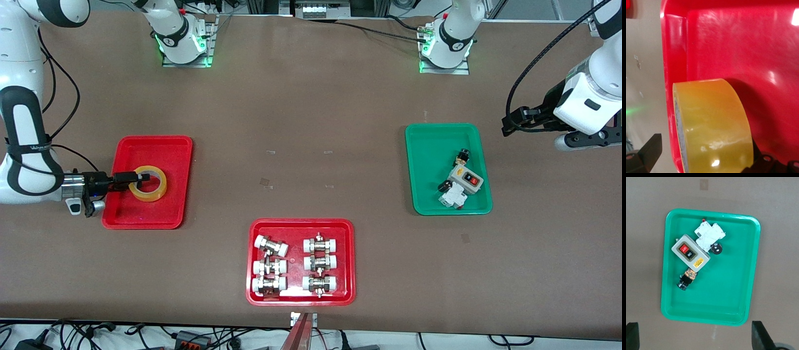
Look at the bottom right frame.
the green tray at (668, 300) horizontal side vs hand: left
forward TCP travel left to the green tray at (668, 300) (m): 0.407
